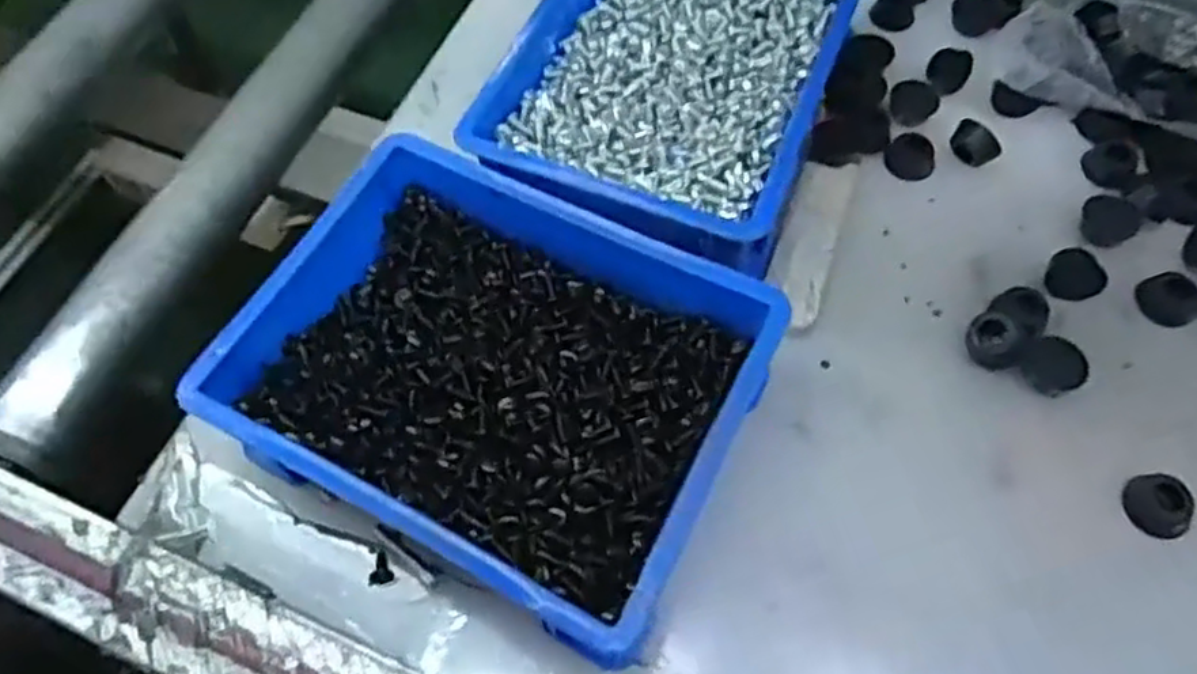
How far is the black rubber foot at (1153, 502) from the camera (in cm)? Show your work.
Endpoints: (1120, 503), (1195, 503)
Physical span ≈ 2.9 cm
Span in pixels = 1195 - 1120 = 75 px
Focal length ≈ 920 px
Distance from the camera = focal length × physical span / span in pixels = 920 × 2.9 / 75 = 35.6 cm
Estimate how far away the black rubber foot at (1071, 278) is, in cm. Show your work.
Endpoints: (1043, 279), (1107, 279)
Physical span ≈ 2.9 cm
Span in pixels = 1107 - 1043 = 64 px
Distance from the camera = focal length × physical span / span in pixels = 920 × 2.9 / 64 = 41.7 cm
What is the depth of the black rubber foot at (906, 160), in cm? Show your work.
Endpoints: (883, 156), (934, 156)
Physical span ≈ 2.6 cm
Span in pixels = 934 - 883 = 51 px
Distance from the camera = focal length × physical span / span in pixels = 920 × 2.6 / 51 = 46.9 cm
